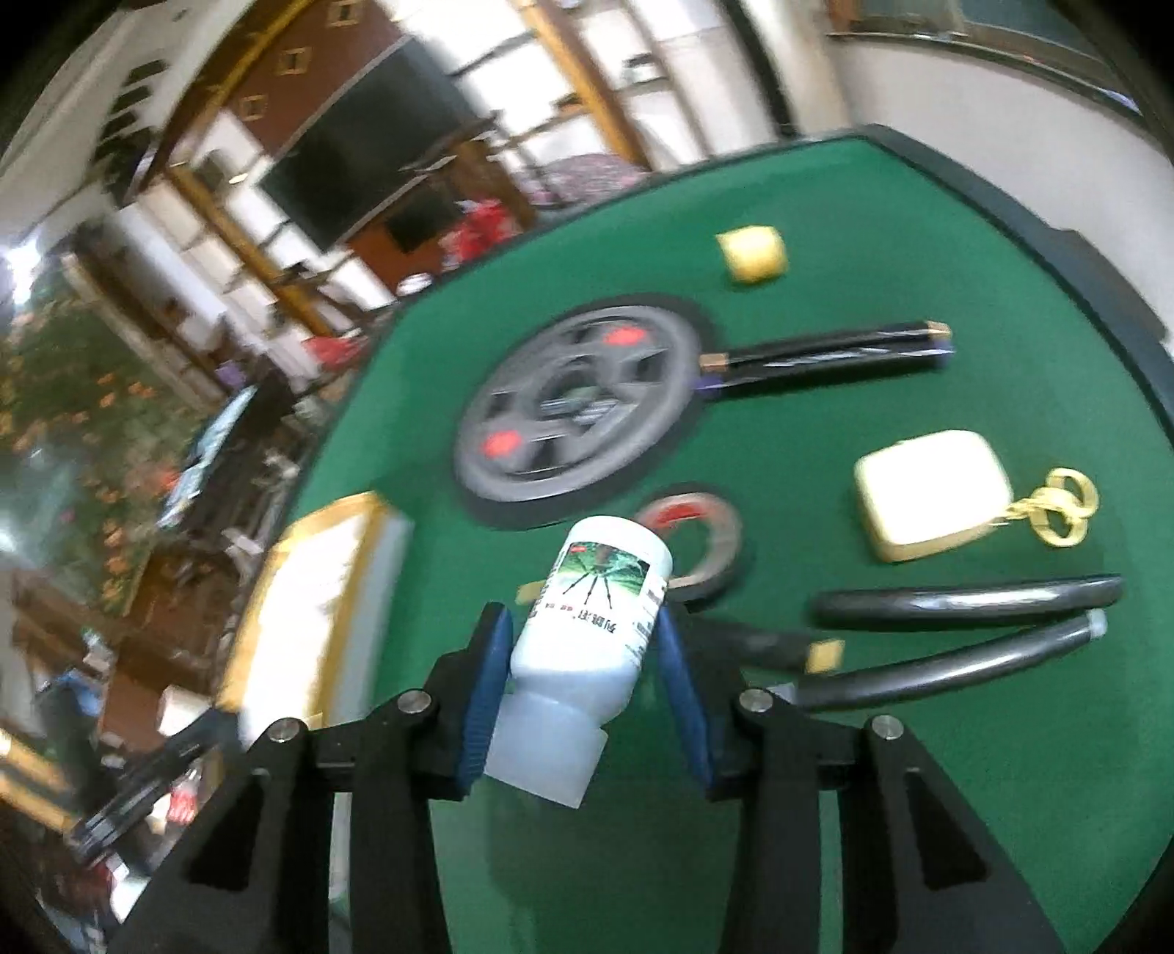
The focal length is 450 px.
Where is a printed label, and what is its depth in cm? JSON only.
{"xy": [587, 616], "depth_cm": 10.8}
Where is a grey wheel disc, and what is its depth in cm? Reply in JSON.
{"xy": [580, 419], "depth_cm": 29.6}
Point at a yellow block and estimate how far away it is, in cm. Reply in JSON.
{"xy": [751, 254], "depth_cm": 26.9}
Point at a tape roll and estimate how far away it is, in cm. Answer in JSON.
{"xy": [696, 536], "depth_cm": 20.9}
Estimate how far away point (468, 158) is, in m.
1.15
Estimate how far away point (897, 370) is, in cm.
19.4
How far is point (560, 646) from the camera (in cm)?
10.4
